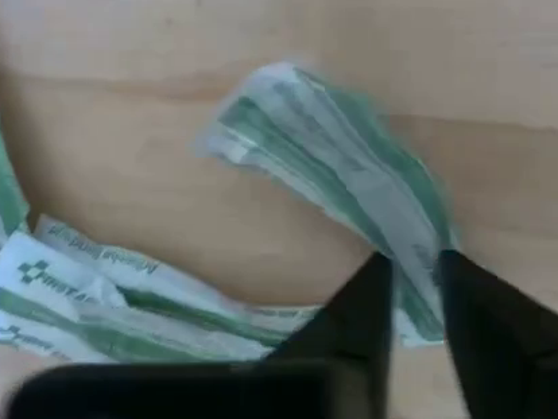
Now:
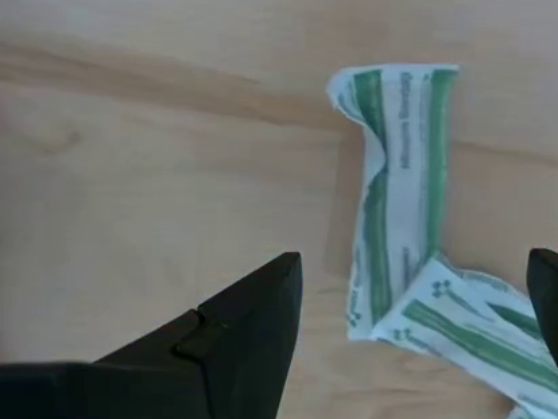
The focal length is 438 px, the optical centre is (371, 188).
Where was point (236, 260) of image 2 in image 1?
out of view
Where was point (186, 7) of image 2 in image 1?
out of view
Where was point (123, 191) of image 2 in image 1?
out of view
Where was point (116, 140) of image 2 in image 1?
out of view
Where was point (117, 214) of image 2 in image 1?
out of view
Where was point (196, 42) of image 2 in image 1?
out of view
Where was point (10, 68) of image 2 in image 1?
out of view
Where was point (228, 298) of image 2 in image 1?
on the gripper
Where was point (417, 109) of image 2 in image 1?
out of view
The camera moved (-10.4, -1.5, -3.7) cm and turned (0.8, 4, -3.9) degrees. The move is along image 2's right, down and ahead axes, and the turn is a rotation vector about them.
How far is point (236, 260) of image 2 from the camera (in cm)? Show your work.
Same point in image 1: out of view, so can't triangulate
Depth ≈ 13.6 cm
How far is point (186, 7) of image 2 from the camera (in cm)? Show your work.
Same point in image 1: out of view, so can't triangulate
Depth ≈ 10.6 cm
